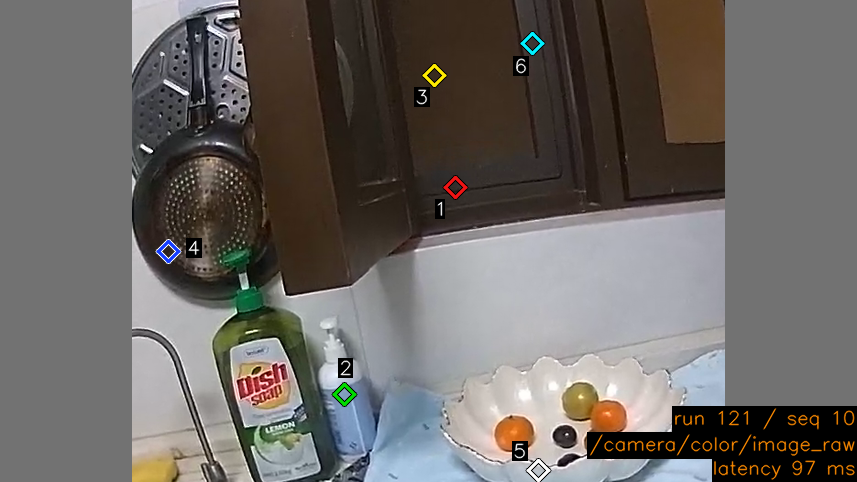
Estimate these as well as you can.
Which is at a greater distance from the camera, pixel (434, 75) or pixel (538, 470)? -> I'd go with pixel (434, 75).
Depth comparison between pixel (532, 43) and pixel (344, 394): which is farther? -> pixel (532, 43)
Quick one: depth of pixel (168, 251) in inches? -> About 26.4 inches from the camera.
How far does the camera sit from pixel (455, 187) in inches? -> 35.3 inches.
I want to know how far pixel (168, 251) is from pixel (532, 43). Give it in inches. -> My estimate is 24.7 inches.
